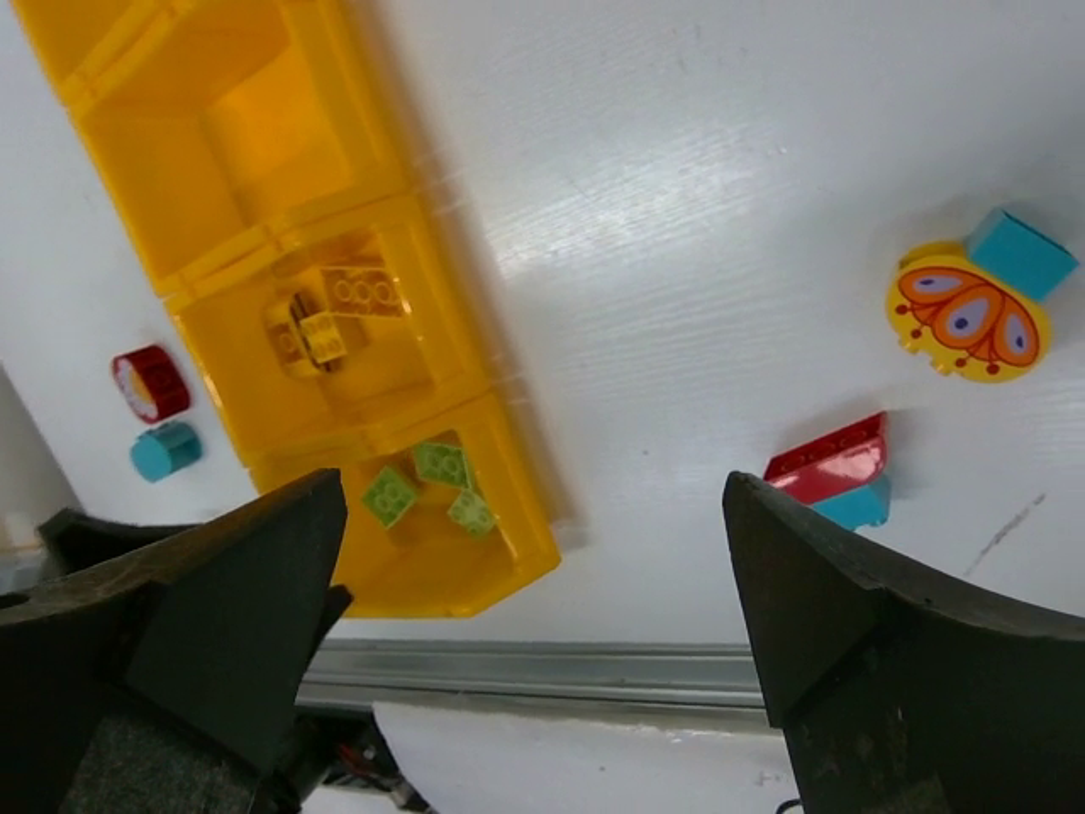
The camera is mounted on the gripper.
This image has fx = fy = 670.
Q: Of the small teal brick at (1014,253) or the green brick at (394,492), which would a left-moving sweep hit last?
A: the green brick
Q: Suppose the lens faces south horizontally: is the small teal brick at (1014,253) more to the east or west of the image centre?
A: west
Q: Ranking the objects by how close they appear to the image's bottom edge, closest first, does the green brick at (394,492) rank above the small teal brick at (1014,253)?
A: yes
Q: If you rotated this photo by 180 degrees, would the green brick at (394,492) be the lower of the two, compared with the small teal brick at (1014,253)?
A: no
